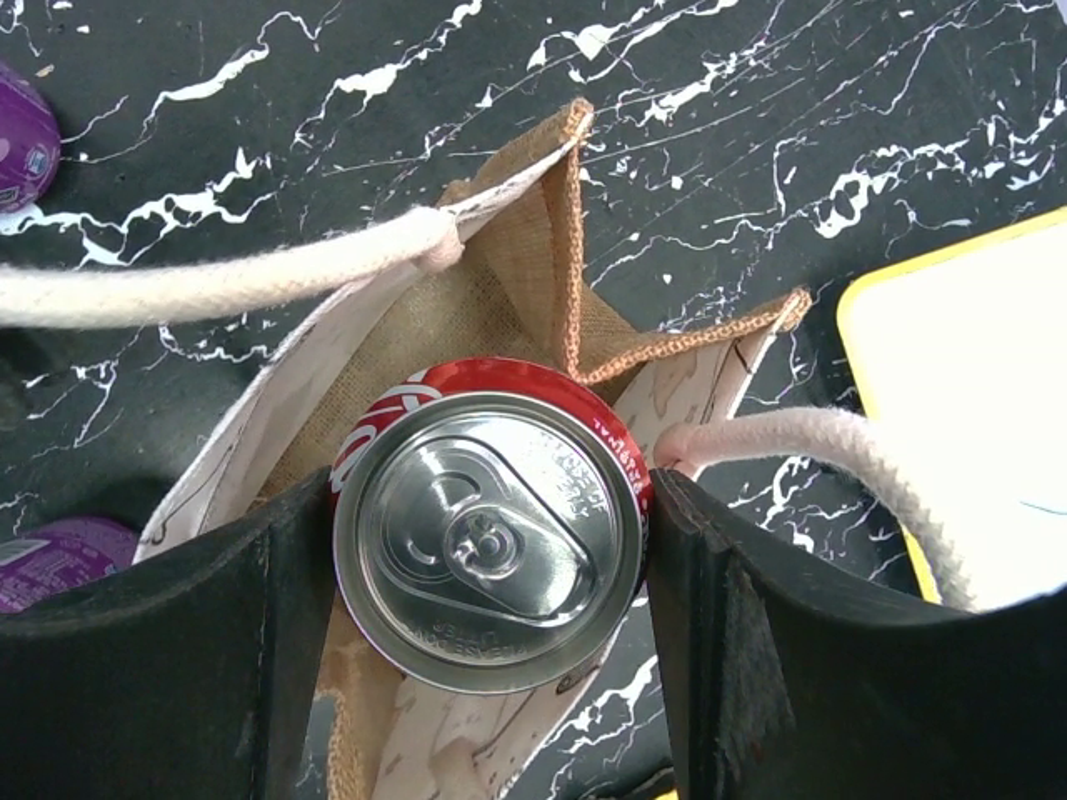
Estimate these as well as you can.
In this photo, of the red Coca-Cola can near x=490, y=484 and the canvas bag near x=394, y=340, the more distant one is the canvas bag.
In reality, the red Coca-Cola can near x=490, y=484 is 5.5 cm wide.
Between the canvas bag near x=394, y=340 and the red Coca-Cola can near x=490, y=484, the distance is 20.6 cm.
